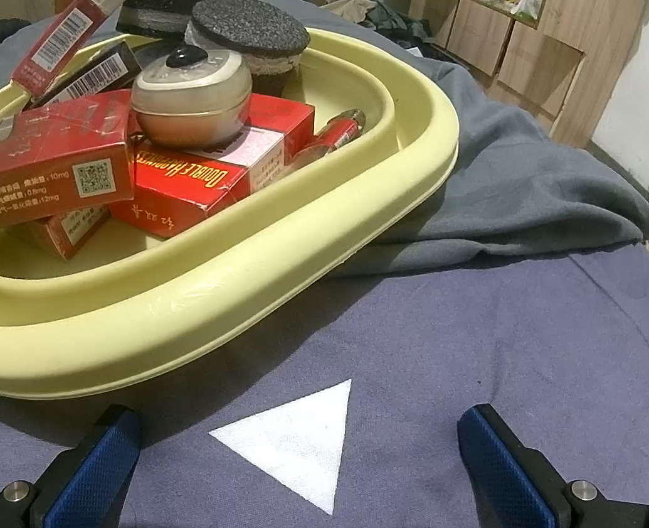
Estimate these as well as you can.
How far away from the viewer does pixel (x=176, y=417) sit in mm? Just the number. -> 102
Can you see whether pixel (x=448, y=480) or pixel (x=479, y=15) is farther from the camera? -> pixel (x=479, y=15)
Pixel (x=468, y=115) closer than pixel (x=422, y=5)? Yes or no? -> Yes
distance from camera to pixel (x=513, y=487) in mm? Just the number. -> 73
At what distance from the camera does pixel (x=172, y=442) appear in mm? Just the number. -> 96
Not the pixel distance, the real one: how far is pixel (x=422, y=5) from pixel (x=172, y=442) in mm? Just the number. -> 2343
In the actual world, pixel (x=468, y=115) is how far from pixel (x=479, y=15) in mm? Just the number. -> 1818
